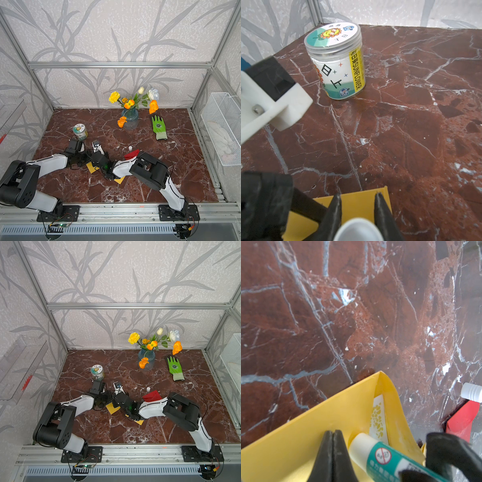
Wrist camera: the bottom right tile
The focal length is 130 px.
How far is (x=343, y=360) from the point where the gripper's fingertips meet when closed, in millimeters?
52

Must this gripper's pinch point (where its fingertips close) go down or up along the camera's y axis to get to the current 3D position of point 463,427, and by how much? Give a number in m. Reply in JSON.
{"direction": "down", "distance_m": 0.051}

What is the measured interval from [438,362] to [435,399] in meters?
0.05

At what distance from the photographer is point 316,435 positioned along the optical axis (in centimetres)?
8.8

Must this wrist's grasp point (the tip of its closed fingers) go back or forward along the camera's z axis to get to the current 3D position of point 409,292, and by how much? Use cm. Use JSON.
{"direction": "forward", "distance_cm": 3.9}

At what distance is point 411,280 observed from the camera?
0.432 ft

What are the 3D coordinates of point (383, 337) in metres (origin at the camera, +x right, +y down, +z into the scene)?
(0.017, -0.019, 0.119)

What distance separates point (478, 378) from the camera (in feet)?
0.98

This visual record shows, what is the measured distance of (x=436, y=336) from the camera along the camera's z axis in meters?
0.17

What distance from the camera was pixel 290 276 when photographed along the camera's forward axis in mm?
65

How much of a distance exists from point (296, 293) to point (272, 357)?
35 mm

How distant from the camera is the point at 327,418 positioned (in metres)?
0.09

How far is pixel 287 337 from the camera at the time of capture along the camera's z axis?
68mm

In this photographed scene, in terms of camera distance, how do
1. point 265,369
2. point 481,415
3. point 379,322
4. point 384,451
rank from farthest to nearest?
point 481,415 → point 379,322 → point 384,451 → point 265,369

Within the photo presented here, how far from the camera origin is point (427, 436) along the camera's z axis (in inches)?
3.42

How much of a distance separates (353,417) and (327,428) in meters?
0.02

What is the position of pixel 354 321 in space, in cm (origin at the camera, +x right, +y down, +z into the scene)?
(-0.6, -2.6, 9.7)

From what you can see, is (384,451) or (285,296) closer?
(285,296)

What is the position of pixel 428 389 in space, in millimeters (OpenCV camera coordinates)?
(77, 32, 183)

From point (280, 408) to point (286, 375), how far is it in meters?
0.02

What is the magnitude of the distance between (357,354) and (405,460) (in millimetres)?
66

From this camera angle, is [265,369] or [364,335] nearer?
[265,369]

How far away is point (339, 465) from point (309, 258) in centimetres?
10.3

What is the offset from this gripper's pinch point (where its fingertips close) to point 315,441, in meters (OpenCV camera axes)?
(-0.011, 0.002, -0.005)

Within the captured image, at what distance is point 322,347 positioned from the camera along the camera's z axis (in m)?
0.08

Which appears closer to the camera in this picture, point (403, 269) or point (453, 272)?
point (403, 269)

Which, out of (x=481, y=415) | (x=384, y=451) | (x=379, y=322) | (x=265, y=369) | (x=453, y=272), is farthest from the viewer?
(x=481, y=415)
